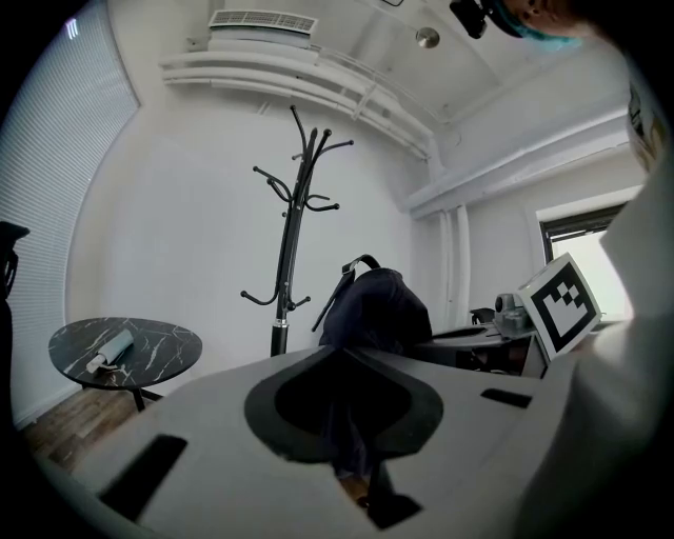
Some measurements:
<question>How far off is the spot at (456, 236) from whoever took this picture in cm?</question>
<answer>roughly 127.5 cm</answer>
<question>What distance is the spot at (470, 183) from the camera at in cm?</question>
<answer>roughly 99.5 cm</answer>
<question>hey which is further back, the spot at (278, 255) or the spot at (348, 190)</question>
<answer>the spot at (348, 190)</answer>
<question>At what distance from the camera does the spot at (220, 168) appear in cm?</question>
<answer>roughly 94.2 cm</answer>
